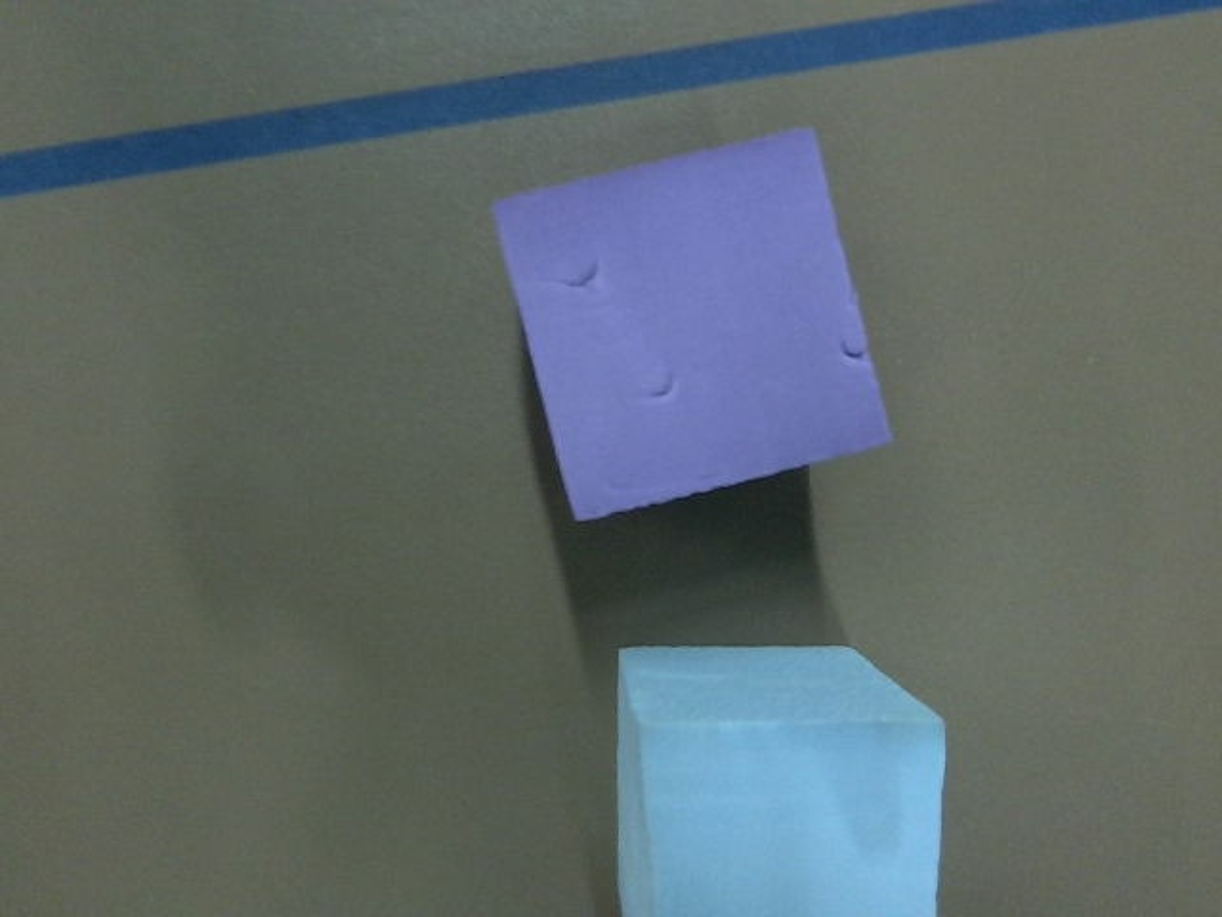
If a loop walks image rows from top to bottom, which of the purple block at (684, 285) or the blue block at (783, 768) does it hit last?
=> The blue block
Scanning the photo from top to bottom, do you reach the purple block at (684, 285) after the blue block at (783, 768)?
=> No
